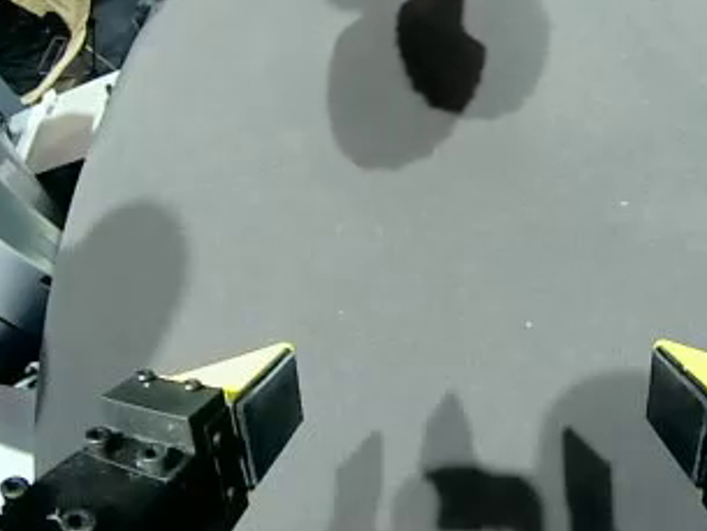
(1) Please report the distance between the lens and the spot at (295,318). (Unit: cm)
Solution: About 28 centimetres.
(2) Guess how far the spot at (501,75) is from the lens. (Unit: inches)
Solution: About 12 inches.
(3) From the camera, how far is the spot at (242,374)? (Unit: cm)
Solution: About 10 centimetres.
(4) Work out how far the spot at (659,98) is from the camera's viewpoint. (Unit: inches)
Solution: About 10 inches.
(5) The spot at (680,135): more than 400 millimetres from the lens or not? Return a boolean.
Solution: False
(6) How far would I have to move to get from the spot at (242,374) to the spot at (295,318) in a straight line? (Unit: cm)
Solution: About 17 centimetres.
